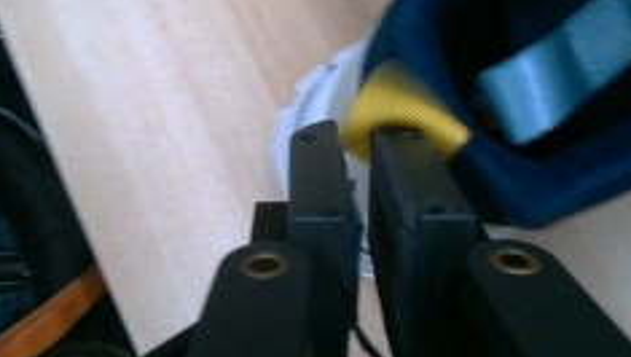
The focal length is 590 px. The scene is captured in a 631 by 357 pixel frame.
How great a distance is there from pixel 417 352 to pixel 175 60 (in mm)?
165

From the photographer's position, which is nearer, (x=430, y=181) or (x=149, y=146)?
(x=430, y=181)

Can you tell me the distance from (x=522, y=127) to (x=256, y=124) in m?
0.109

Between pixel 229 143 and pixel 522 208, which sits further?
pixel 229 143

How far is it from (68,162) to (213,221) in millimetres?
59

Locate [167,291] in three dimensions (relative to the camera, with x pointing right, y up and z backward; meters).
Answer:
(-0.052, -0.040, -0.210)

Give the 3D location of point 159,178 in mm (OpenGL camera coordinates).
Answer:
(-57, 0, -213)

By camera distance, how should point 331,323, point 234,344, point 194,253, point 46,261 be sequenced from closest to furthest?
point 234,344 → point 331,323 → point 194,253 → point 46,261

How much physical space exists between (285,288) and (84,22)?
0.187m

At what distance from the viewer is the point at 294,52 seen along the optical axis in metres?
0.213

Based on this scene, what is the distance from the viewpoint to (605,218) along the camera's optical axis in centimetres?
20.6

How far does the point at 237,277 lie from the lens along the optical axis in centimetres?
6.9

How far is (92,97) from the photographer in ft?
0.706

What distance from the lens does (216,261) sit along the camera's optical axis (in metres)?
0.210

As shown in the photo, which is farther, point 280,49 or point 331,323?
point 280,49

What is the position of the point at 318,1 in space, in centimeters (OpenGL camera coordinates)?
(0.1, 6.7, -21.4)

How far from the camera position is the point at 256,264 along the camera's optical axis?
73 millimetres

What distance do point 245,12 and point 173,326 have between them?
0.383 ft

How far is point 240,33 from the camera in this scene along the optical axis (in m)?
0.215

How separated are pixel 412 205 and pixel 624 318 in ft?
0.536

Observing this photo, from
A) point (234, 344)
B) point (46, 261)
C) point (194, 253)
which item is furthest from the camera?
point (46, 261)

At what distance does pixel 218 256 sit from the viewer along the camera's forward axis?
0.210 m

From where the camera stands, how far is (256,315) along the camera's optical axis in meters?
0.063
